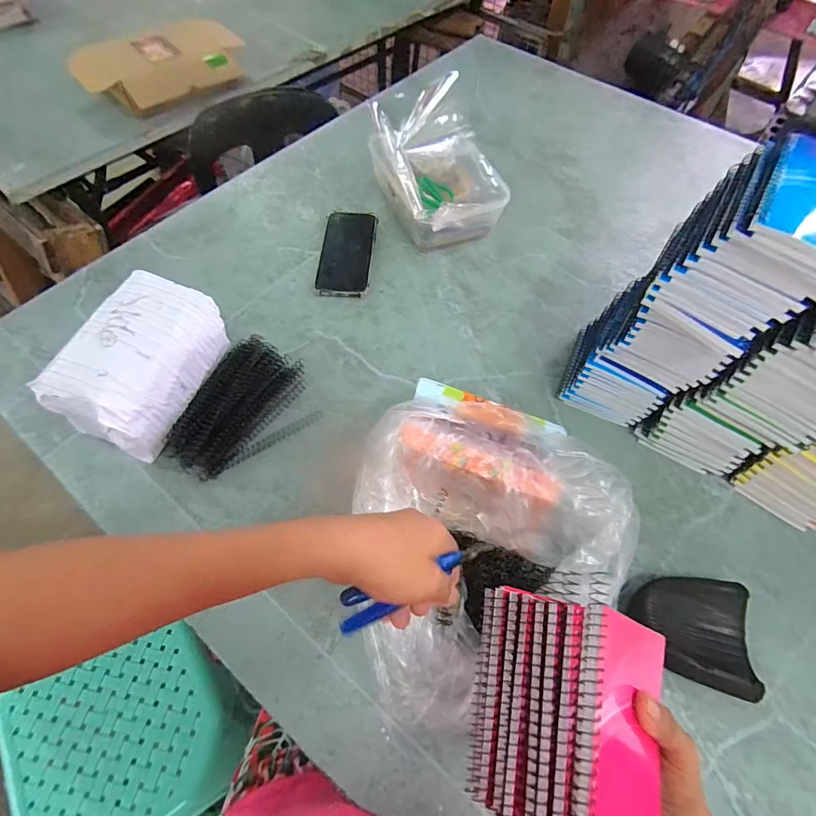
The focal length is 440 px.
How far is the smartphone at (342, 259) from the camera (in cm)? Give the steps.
Edge pixels: (352, 212), (339, 296)
True size across the line of sight ≈ 12.8 cm
Size in the image = √((352 - 339)² + (296 - 212)²) = 85 px
Distance = focal length × true size / size in the image = 440 × 12.8 / 85 = 66.3 cm
